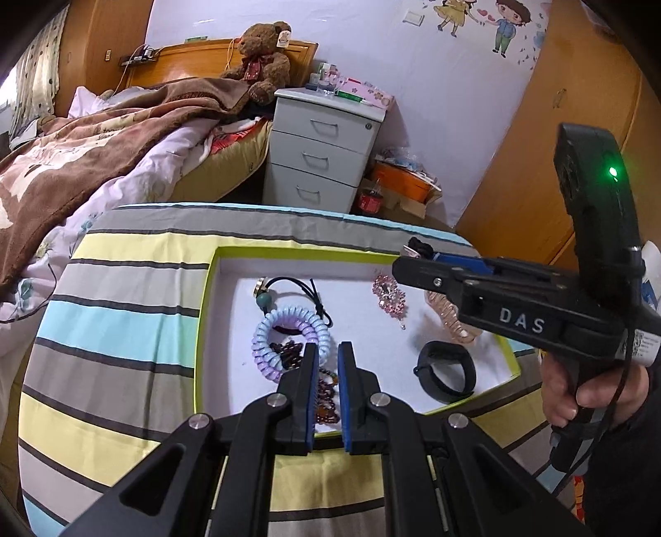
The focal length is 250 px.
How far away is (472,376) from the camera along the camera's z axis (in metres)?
0.197

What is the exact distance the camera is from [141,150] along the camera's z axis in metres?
0.439

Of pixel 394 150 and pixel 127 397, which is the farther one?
pixel 394 150

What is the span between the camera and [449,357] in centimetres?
20.9

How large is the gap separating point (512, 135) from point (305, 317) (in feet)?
4.386

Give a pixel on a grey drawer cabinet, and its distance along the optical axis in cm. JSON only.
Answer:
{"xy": [322, 153], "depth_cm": 85.6}

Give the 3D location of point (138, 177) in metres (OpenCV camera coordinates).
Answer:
(-0.387, -0.220, 0.382)

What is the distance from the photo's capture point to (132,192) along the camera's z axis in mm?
369

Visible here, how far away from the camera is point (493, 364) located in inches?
8.67

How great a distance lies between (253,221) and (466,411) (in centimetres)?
30.0

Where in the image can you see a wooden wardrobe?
(558, 124)

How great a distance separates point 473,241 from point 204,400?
127.1 centimetres

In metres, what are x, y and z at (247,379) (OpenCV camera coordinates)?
(-0.056, 0.067, 0.165)

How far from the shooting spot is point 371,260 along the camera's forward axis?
0.808ft

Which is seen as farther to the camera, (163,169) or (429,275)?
(163,169)

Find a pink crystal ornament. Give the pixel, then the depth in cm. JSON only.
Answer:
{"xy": [391, 298], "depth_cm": 25.0}

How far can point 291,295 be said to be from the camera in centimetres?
22.4

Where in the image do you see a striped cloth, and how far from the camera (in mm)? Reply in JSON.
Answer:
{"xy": [124, 289], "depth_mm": 179}

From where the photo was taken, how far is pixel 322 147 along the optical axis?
32.97 inches

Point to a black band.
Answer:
[446, 372]

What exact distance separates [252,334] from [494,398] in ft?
0.794

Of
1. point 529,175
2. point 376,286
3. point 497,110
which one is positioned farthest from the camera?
point 497,110

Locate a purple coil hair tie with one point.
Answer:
[273, 331]
